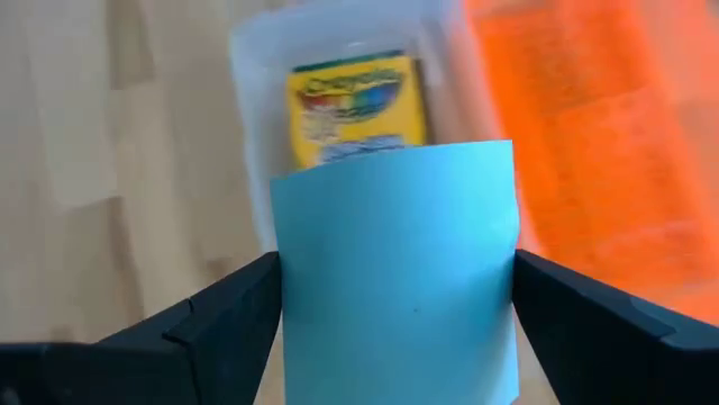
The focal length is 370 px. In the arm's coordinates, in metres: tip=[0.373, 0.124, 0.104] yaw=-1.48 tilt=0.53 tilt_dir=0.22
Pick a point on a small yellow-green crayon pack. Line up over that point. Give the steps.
Small yellow-green crayon pack: pixel (356, 104)
Where the gripper would land: (402, 266)
Gap right in the picture ≈ -0.022 m
Gap up in the picture ≈ 0.086 m
Picture right, in the arm's axes = (cos(yaw), sin(yaw)) = (cos(-1.48), sin(-1.48)) = (0.091, -0.996)
Picture up, in the arm's axes = (-sin(yaw), cos(yaw)) = (0.996, 0.091)
Move = gap right * picture right + gap up * picture up = -0.022 * (0.091, -0.996) + 0.086 * (0.996, 0.091) = (0.084, 0.030) m
New position = tip + move = (0.373, 0.124) + (0.084, 0.030) = (0.457, 0.154) m
Distance to move = sqrt(0.084^2 + 0.030^2) = 0.089 m
Lined up already (within 0.02 m)? 0.089 >= 0.02, so no
